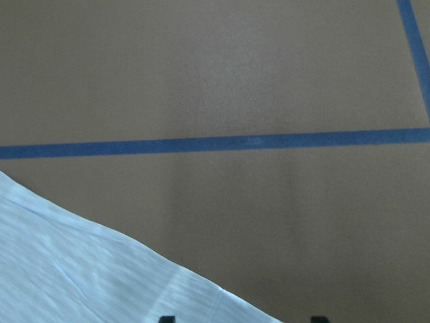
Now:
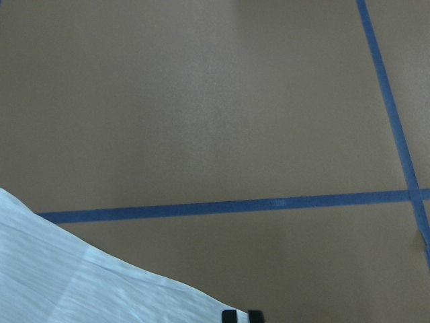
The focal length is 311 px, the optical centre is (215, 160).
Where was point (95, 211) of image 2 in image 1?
[31, 146]
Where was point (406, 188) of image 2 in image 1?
[429, 125]
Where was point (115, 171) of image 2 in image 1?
[59, 103]
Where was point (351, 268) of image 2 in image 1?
[345, 224]
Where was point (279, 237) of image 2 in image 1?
[250, 182]
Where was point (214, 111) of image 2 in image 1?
[182, 35]
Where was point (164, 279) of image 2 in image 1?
[99, 227]
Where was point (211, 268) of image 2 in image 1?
[158, 217]
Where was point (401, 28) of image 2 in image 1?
out of view
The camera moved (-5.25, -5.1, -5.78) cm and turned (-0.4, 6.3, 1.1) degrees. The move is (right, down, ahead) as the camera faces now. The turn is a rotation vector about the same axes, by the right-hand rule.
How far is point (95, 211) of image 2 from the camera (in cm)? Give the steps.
Match in image 1: (31, 146)
Lens distortion: small
Without the rotation = (31, 146) rotated by (0.4, -6.3, -1.1) degrees = (-19, 147)
Shift in x = -19 - 95 = -114 px
Pixels from centre = -19 - 215 = -234 px
Depth = (focal length * move right - pixels from centre * move ahead) / shift = (311 * (-5.25) - (-234) * (-5.78)) / (-114) = (-1632.75 - 1352.52) / (-114) = -2985.27 / (-114) = 26.2 cm
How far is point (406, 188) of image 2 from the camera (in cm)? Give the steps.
Match in image 1: (429, 125)
Lens distortion: small
Without the rotation = (429, 125) rotated by (0.4, -6.3, -1.1) degrees = (381, 122)
Shift in y = 122 - 188 = -66 px
Pixels from centre = 122 - 160 = -38 px
Depth = (focal length * move down - pixels from centre * move ahead) / shift = (311 * (-5.1) - (-38) * (-5.78)) / (-66) = (-1586.1 - 219.64) / (-66) = -1805.74 / (-66) = 27.4 cm
